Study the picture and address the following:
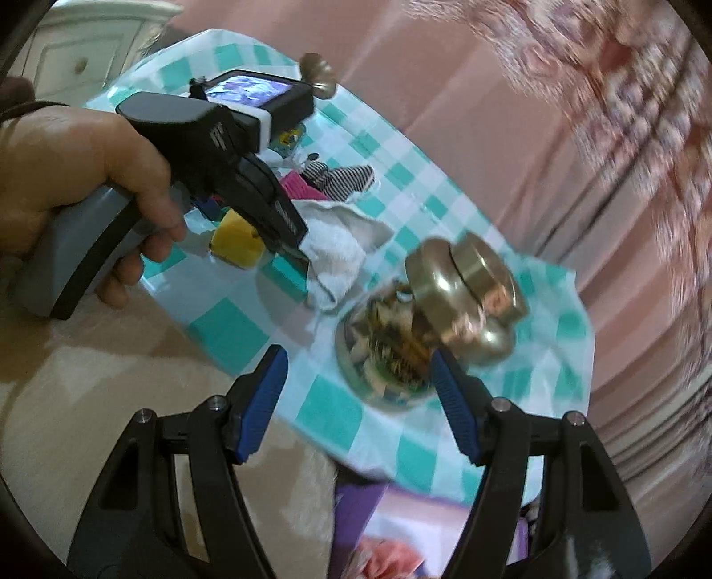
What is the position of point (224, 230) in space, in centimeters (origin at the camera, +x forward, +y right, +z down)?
(24.2, -13.3, -4.7)

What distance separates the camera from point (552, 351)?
0.37m

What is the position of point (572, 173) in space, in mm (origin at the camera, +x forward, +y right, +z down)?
(457, 493, -243)

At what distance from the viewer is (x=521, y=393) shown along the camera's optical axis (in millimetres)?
366

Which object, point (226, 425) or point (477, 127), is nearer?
point (226, 425)

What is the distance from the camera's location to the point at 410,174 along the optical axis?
611mm

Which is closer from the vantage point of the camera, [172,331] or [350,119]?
[172,331]

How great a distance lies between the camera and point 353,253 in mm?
336

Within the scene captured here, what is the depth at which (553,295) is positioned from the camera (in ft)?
1.32

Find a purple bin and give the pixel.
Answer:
(401,530)

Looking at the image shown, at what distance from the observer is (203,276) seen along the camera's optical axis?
0.23 metres

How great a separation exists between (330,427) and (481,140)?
0.66 metres

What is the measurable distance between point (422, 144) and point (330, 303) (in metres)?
0.51

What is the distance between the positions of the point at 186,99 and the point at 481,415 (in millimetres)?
172

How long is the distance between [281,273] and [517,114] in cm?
62.1

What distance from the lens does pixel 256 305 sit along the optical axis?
0.25 metres

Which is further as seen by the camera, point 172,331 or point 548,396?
point 548,396

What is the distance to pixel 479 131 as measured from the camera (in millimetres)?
543
